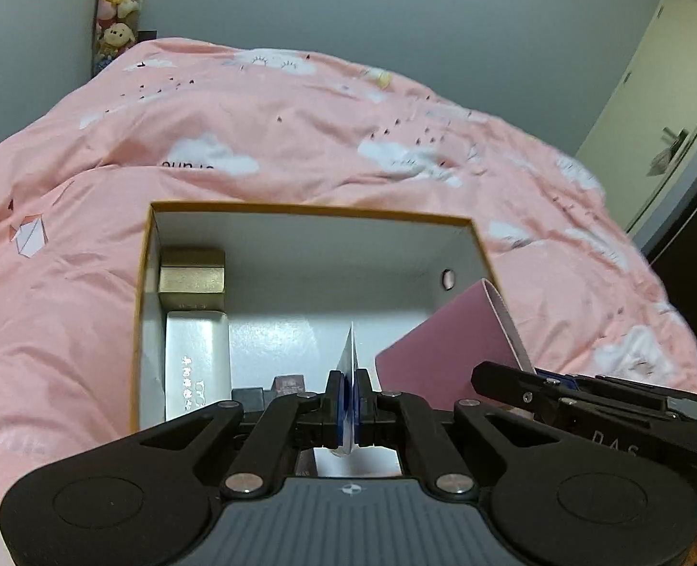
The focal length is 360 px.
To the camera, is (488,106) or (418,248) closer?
(418,248)

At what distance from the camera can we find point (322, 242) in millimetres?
335

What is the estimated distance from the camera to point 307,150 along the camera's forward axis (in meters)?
0.54

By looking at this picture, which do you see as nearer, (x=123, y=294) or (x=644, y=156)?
(x=123, y=294)

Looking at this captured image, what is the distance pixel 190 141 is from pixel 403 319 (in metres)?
0.39

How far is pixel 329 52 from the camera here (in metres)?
1.73

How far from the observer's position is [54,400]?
16.8cm

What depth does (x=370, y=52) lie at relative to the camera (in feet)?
5.72

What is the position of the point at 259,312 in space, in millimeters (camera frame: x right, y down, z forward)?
(-89, 29, 352)

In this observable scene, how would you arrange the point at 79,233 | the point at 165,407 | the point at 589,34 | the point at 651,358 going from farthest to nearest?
the point at 589,34 → the point at 651,358 → the point at 79,233 → the point at 165,407

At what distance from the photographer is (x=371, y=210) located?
310 millimetres

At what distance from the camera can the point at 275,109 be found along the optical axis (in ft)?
1.74

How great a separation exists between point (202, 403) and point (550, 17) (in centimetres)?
252.4

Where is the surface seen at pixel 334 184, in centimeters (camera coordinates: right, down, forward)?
(-2.1, -14.2, 50.4)

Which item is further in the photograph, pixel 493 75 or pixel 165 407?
pixel 493 75

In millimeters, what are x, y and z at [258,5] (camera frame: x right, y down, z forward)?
(-486, -1508, 1469)

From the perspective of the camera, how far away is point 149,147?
0.43 metres

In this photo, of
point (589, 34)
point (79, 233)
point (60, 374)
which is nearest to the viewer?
point (60, 374)

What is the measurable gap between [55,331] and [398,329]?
0.33 metres

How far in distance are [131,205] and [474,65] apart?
7.076 ft

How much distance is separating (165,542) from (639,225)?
2.49 meters

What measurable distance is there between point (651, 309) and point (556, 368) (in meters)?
0.49

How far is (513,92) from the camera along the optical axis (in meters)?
1.92
